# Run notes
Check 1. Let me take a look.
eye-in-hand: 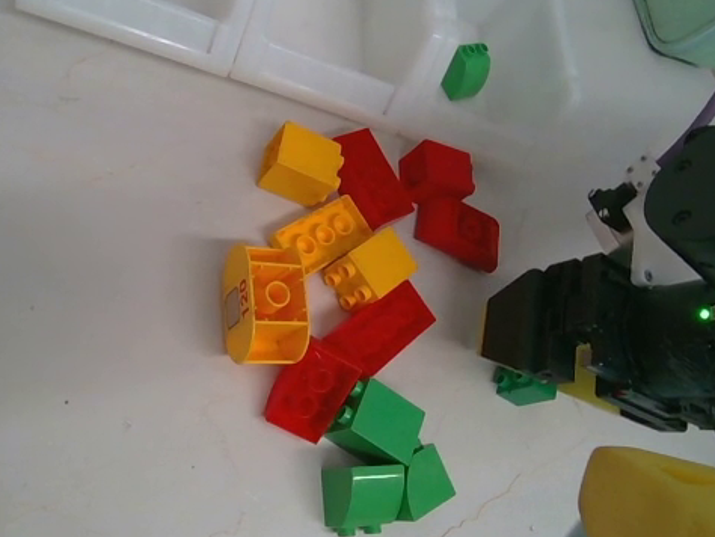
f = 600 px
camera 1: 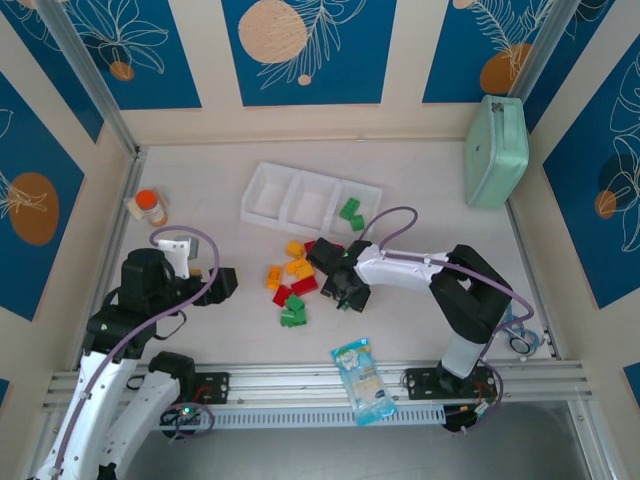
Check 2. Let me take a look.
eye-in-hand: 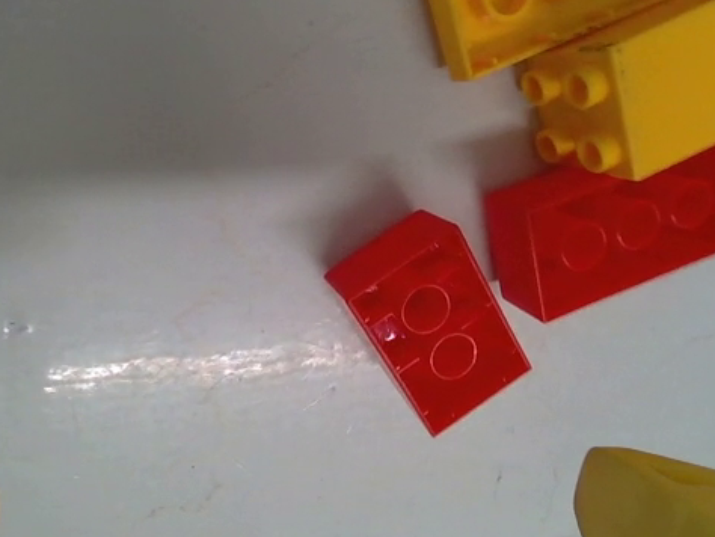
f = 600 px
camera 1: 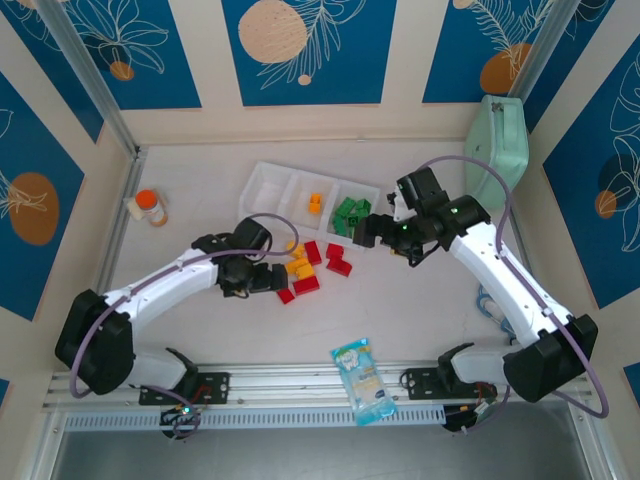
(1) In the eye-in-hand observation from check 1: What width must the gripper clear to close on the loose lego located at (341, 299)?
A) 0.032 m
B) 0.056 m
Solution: A
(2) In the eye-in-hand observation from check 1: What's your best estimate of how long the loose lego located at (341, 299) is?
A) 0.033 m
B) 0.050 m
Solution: B
